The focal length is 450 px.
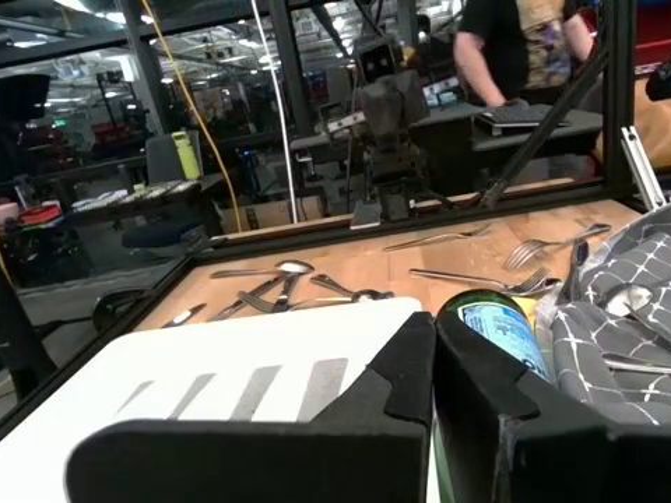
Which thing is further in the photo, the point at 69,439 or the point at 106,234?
the point at 106,234

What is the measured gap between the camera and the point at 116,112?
3648mm

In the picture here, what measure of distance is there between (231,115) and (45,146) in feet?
4.812

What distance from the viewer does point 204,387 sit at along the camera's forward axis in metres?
0.422

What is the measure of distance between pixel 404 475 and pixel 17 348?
2.496 meters

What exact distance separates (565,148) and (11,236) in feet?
7.913

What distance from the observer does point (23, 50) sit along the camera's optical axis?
3551 millimetres

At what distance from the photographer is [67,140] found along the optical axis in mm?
3707

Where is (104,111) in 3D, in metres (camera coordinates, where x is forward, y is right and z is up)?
(3.654, -1.765, 1.079)

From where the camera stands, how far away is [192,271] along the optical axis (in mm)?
801

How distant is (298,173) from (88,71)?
3197 mm

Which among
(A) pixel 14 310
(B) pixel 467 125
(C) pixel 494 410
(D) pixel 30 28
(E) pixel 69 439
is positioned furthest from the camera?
(D) pixel 30 28

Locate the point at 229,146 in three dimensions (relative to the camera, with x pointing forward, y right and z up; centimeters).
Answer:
(337.8, -75.4, 76.5)

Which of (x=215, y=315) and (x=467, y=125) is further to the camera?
(x=467, y=125)

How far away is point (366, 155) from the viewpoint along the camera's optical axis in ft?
2.363

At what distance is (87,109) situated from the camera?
12.010 ft

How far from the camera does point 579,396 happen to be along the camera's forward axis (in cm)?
23.4

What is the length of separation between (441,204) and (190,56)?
316.4 cm

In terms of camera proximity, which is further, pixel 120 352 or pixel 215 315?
pixel 215 315

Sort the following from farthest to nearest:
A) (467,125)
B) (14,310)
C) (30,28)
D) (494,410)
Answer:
1. (30,28)
2. (14,310)
3. (467,125)
4. (494,410)

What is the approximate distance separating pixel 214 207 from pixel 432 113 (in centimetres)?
162.2

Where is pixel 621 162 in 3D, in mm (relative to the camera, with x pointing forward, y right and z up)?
(688, 461, 144)

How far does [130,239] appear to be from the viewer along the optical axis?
113.38 inches
